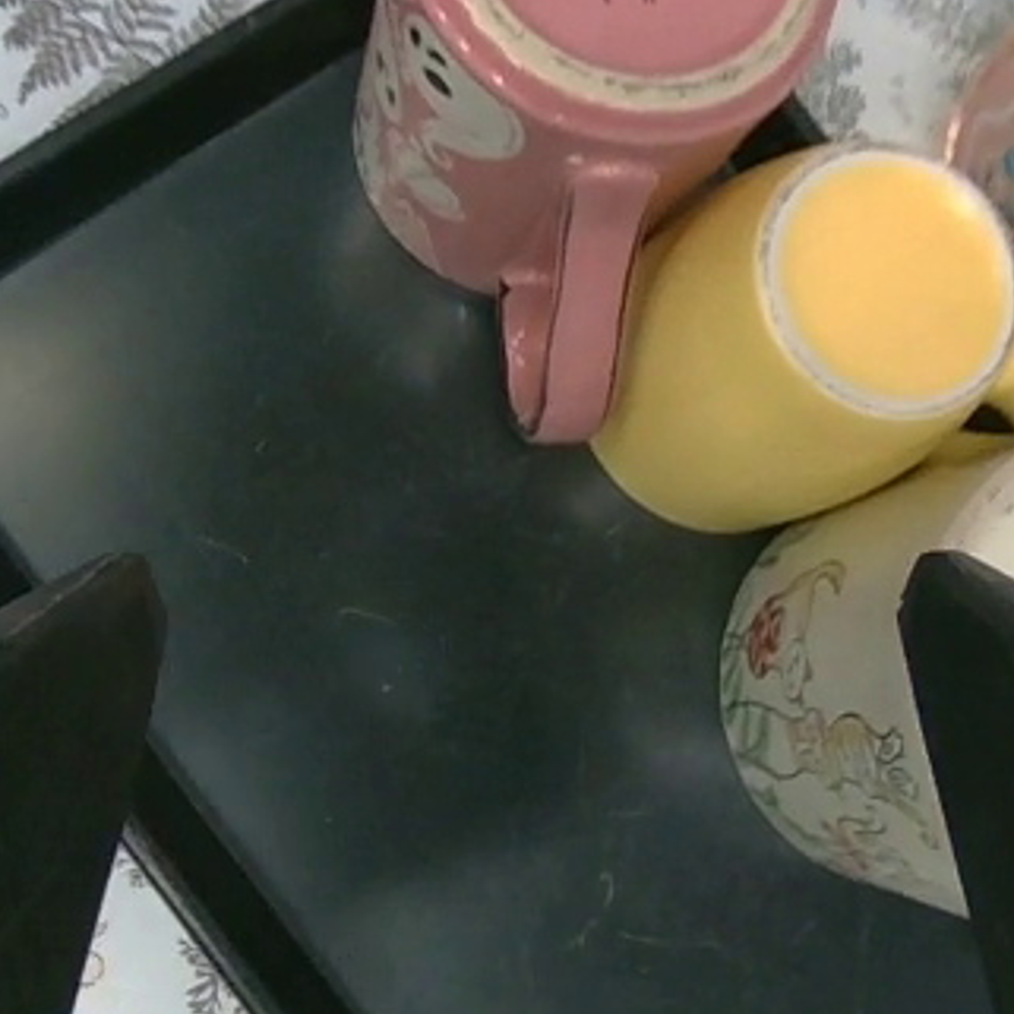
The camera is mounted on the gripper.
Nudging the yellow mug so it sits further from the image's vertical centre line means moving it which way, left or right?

Right.

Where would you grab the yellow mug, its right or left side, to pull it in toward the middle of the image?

Left.

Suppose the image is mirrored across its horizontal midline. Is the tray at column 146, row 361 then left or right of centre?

Left.

